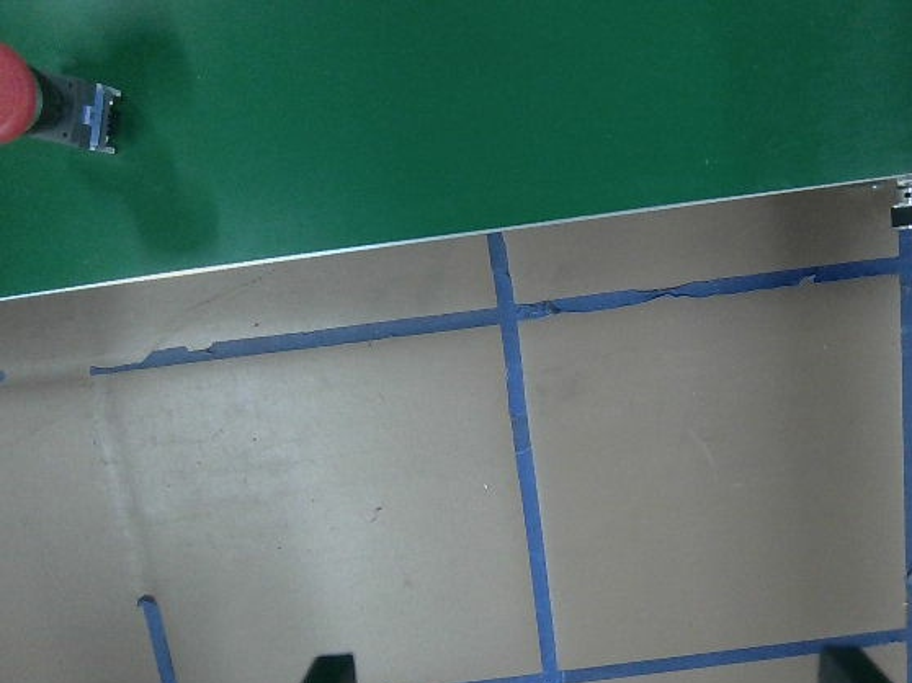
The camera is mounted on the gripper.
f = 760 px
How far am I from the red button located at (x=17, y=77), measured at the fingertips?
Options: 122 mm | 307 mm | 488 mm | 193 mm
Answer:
307 mm
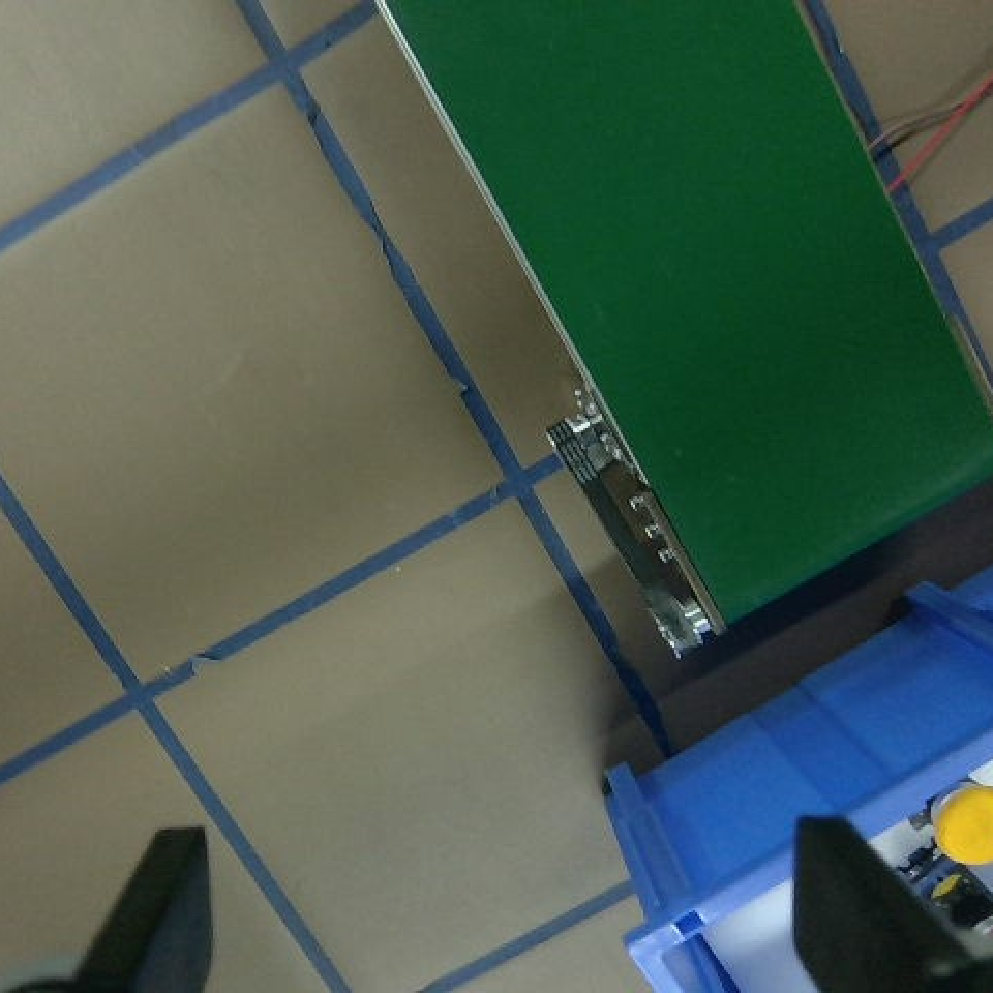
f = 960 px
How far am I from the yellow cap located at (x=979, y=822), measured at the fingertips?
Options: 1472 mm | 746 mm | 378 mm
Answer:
378 mm
